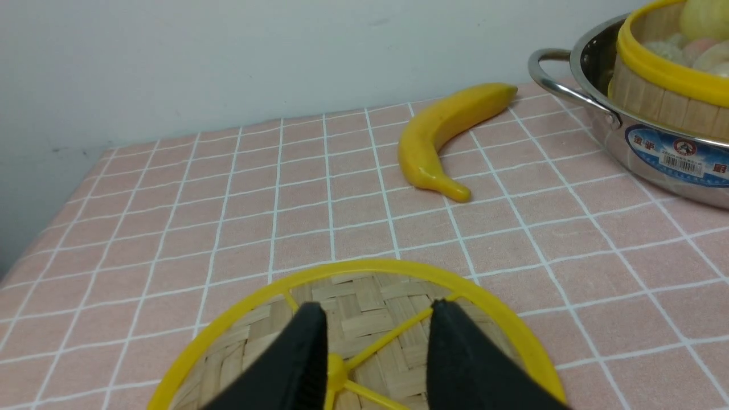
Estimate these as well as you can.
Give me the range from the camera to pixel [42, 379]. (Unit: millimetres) around 318 mm
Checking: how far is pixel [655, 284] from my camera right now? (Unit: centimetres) around 32 cm
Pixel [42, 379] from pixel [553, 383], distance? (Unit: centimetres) around 30 cm
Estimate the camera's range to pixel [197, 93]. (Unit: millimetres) around 549 mm
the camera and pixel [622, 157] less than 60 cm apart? yes
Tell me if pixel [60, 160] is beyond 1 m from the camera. no
